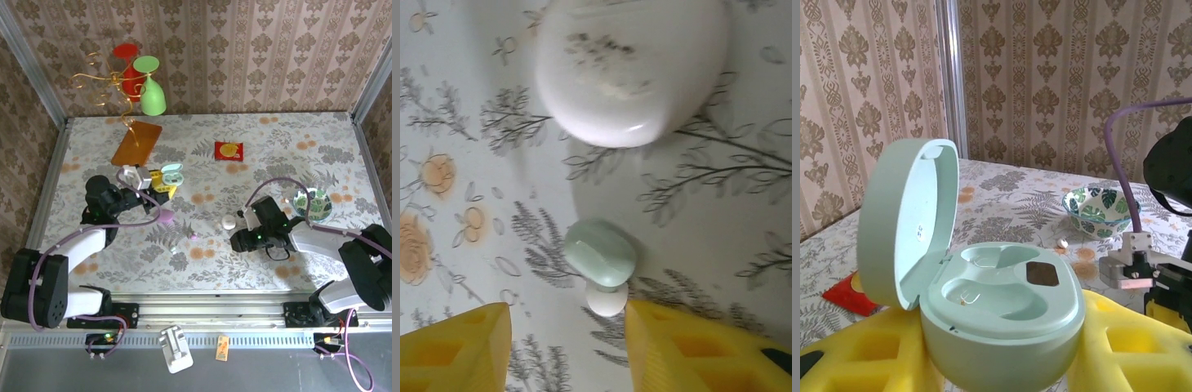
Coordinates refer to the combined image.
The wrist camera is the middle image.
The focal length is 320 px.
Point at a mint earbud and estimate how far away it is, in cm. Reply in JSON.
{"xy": [602, 253], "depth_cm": 9.5}
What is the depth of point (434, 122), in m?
0.13
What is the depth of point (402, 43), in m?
0.14
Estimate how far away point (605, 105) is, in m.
0.08
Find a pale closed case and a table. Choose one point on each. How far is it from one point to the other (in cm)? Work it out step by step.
Pale closed case: pixel (631, 69), depth ≈ 7.2 cm
Table: pixel (758, 163), depth ≈ 7.9 cm
Offset across the image ≈ 3.9 cm
Depth offset = 7.9 − 7.2 = 0.7 cm
Total distance = √(offset across the image² + depth offset²) = √(3.9² + 0.7²) = 4.0 cm
